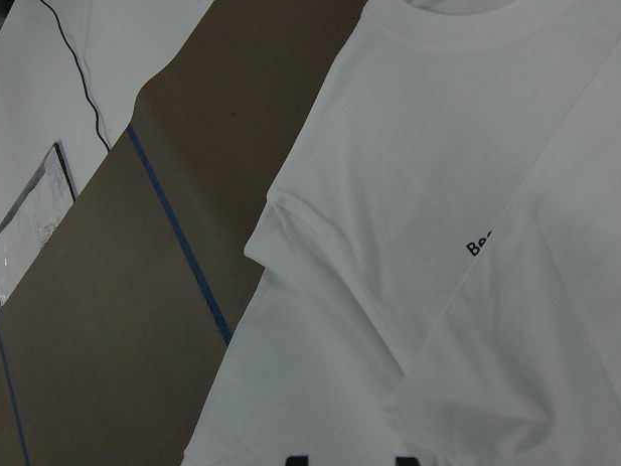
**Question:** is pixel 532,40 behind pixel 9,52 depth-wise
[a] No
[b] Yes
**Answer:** a

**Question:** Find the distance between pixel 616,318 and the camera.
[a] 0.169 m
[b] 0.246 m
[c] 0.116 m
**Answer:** b

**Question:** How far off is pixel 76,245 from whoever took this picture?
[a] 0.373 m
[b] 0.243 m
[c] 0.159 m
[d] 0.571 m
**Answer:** d

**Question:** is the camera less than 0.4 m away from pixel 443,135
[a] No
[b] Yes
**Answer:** b

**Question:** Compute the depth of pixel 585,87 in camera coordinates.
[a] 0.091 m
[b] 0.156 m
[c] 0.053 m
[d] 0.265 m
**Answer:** d

